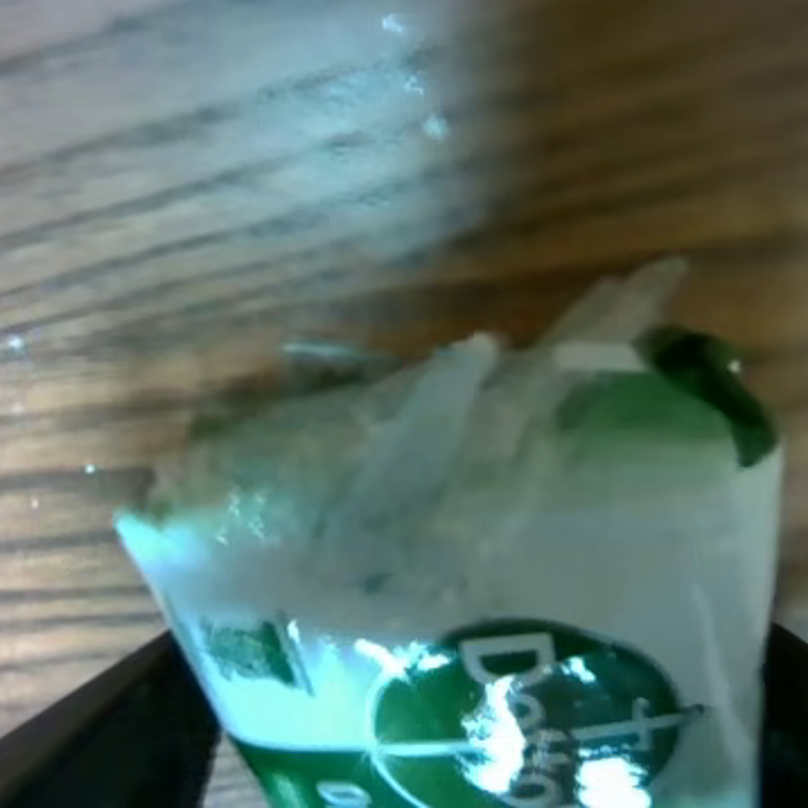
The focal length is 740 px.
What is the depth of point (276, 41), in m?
0.068
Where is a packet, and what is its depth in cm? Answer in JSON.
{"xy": [452, 547], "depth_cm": 6.1}
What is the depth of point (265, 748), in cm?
7.4
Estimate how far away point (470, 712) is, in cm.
6.7
